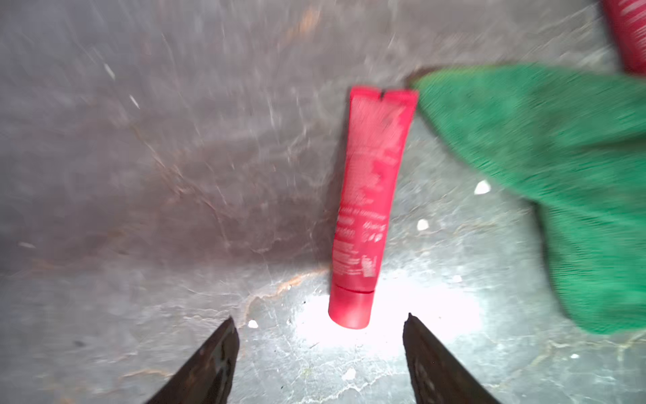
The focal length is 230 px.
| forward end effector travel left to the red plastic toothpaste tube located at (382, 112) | 0.097m |
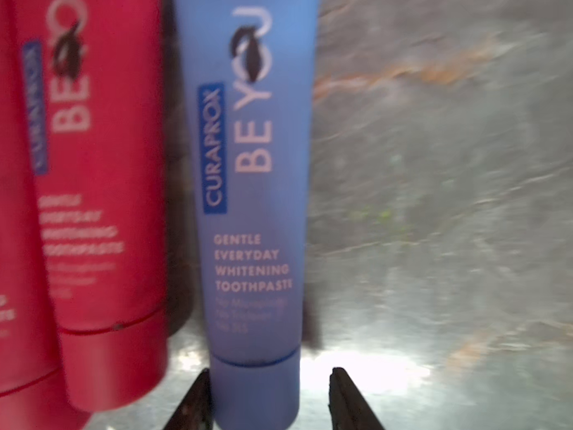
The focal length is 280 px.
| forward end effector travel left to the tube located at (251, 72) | 0.011m |
